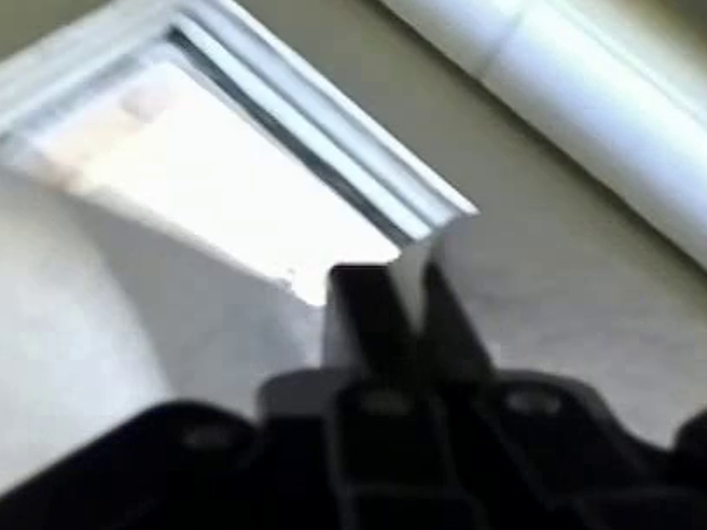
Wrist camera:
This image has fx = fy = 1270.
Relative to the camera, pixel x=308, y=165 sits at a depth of 0.412 meters.
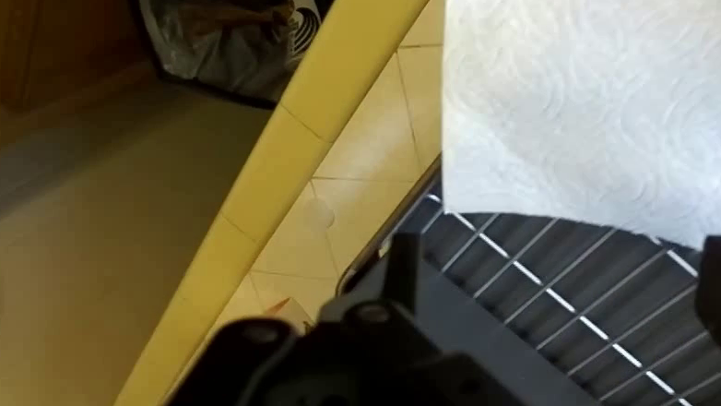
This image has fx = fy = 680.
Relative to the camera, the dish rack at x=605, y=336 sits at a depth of 0.438 meters.
